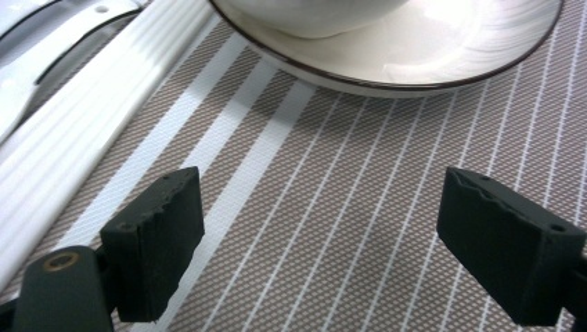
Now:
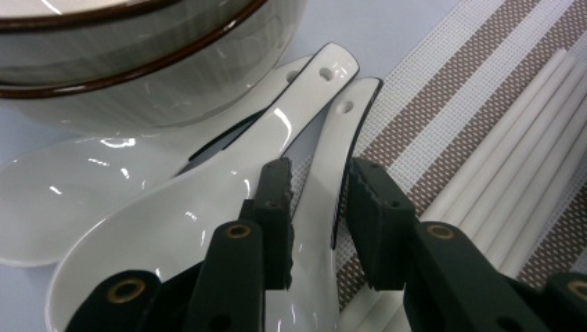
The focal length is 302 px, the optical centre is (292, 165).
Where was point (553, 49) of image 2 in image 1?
out of view
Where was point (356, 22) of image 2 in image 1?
out of view
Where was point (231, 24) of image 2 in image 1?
out of view
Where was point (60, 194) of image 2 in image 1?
out of view
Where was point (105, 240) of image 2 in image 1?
out of view
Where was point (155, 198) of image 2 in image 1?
out of view
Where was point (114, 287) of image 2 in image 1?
on the gripper
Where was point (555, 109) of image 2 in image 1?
out of view
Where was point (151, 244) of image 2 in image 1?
out of view
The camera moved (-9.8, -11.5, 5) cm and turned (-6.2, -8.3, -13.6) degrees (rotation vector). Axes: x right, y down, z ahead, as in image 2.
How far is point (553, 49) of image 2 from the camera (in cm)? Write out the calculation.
In image 1: out of view, so can't triangulate
Depth by eye ≈ 12.8 cm
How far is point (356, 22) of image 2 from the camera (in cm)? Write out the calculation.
In image 1: out of view, so can't triangulate
Depth by eye ≈ 13.6 cm
